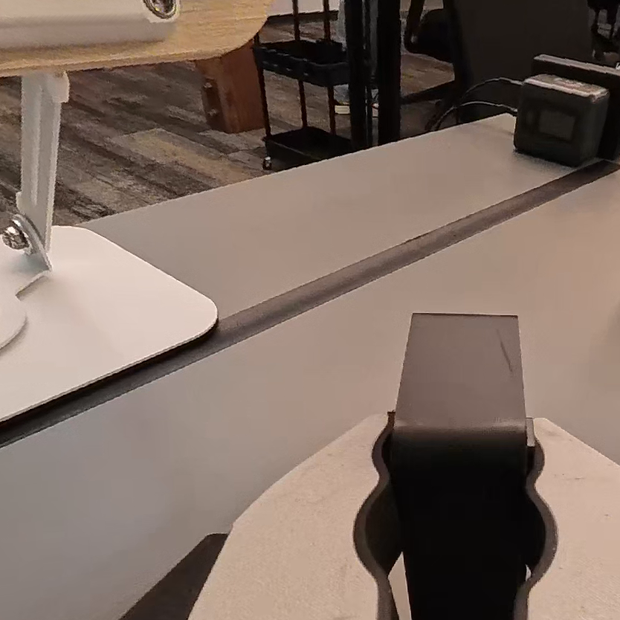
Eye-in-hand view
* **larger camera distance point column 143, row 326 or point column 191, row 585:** Point column 143, row 326
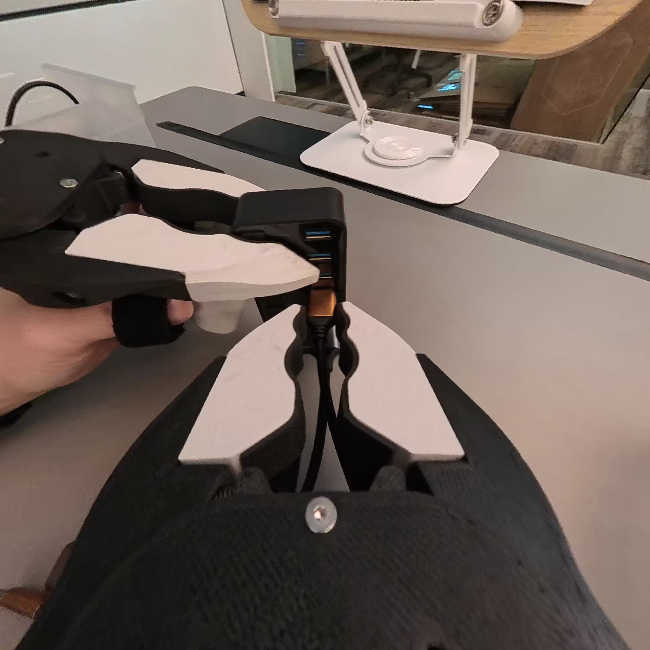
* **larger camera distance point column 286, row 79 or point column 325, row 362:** Point column 286, row 79
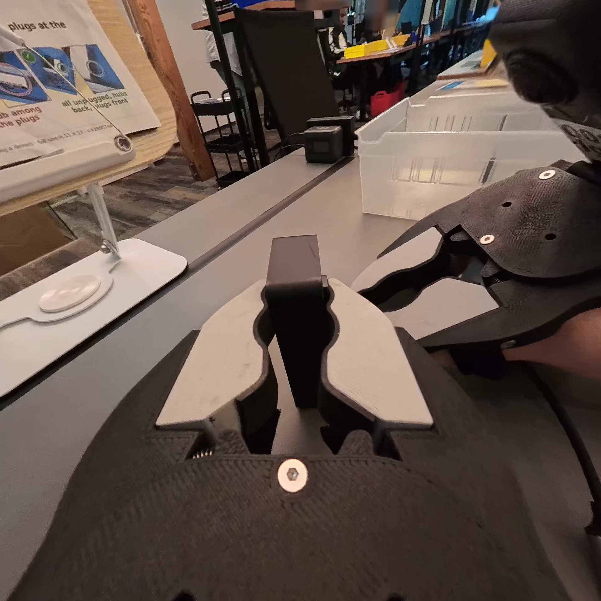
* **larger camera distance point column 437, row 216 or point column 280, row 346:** Point column 437, row 216
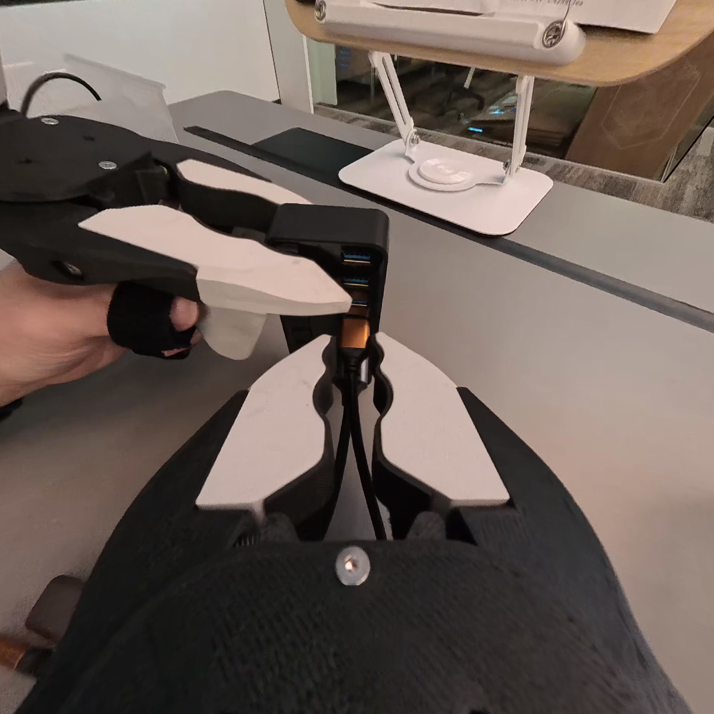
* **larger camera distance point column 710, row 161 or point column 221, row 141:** Point column 710, row 161
